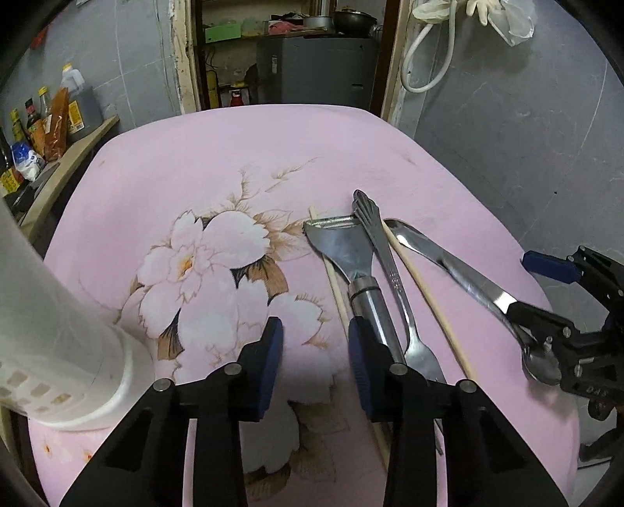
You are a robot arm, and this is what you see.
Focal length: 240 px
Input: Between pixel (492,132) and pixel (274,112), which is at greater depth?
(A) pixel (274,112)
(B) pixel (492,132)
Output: B
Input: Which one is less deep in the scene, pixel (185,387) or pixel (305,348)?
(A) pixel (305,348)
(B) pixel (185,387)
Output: B
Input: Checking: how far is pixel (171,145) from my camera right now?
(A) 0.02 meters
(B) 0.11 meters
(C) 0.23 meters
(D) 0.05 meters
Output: C
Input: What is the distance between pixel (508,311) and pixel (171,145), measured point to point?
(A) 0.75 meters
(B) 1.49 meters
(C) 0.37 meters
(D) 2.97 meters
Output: C
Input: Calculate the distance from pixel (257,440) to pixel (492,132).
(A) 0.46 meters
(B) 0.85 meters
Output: B
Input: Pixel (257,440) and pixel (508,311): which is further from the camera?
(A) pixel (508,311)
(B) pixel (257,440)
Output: A
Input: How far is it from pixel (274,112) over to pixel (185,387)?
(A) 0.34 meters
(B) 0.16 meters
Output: A
